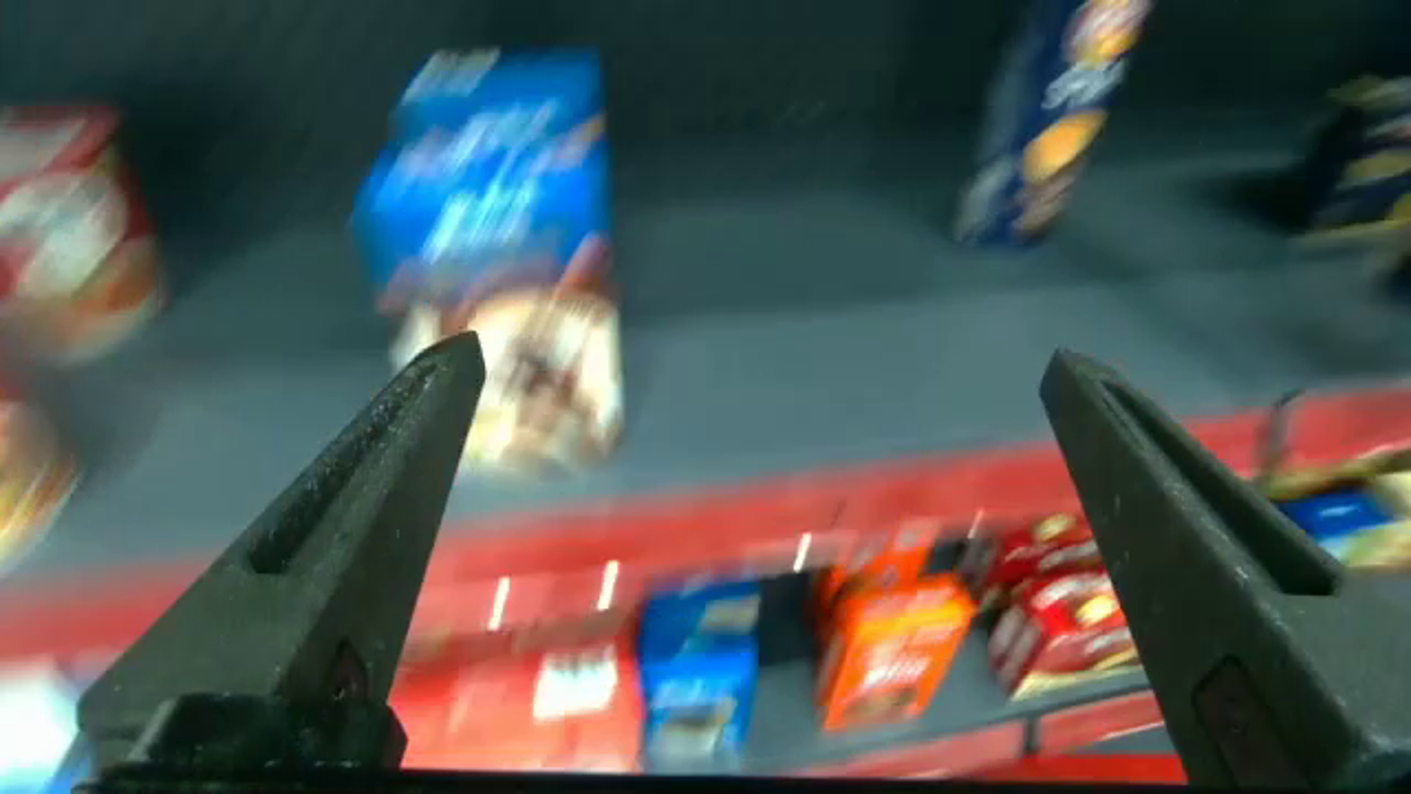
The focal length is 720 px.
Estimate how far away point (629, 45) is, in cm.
49.0
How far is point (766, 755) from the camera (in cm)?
64.2
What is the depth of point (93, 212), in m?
0.370
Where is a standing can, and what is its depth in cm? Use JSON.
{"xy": [1050, 122], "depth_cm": 46.0}
